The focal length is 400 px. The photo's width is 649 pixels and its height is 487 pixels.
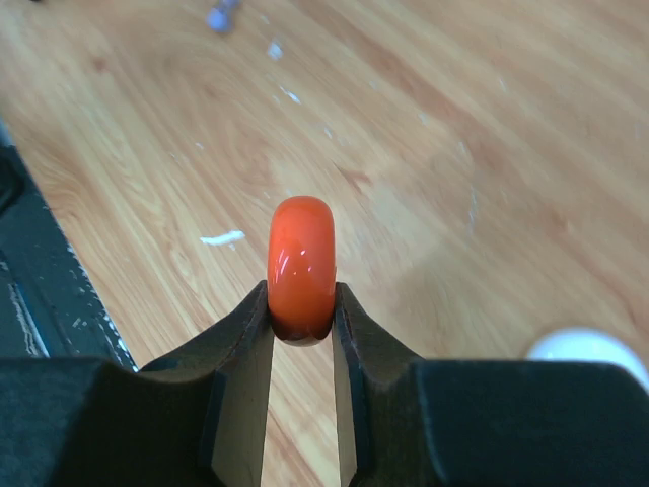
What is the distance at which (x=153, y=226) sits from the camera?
29.3 centimetres

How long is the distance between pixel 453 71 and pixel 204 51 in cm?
18.7

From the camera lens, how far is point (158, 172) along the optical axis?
0.299m

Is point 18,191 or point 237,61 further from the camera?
point 18,191

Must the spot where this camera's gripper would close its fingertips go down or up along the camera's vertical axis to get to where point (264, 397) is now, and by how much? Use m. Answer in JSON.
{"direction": "down", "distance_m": 0.027}

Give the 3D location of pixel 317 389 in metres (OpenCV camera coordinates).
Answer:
(-0.002, 0.087, 0.231)

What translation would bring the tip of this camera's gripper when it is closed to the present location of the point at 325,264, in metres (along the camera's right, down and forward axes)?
(0.007, -0.013, -0.032)

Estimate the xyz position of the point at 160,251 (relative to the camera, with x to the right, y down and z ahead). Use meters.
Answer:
(-0.117, 0.007, 0.287)

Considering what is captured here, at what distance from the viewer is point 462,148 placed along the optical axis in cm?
22.1

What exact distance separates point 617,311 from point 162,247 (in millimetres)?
277

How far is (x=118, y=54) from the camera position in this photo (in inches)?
13.18

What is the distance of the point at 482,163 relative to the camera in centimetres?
21.7

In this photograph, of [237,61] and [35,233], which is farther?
[35,233]

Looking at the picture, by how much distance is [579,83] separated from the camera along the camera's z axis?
0.672ft

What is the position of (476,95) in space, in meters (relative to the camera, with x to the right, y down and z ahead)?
(0.088, -0.082, 0.223)

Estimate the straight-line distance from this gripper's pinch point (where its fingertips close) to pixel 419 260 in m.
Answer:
0.095

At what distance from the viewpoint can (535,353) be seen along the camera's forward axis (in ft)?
0.611

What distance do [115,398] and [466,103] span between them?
0.232m

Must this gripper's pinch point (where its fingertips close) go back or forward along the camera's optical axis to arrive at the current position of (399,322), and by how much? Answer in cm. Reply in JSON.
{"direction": "forward", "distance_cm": 7.1}

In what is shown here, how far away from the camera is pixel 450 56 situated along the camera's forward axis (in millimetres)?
231

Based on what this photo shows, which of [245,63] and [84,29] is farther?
[84,29]

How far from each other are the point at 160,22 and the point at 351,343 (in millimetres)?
338

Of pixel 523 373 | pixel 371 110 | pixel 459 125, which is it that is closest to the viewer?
pixel 523 373

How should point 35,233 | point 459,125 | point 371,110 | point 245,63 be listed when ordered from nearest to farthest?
point 459,125 → point 371,110 → point 245,63 → point 35,233

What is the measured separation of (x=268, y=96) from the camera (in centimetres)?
27.3

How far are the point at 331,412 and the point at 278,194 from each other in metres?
0.138

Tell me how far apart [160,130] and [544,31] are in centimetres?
26.5
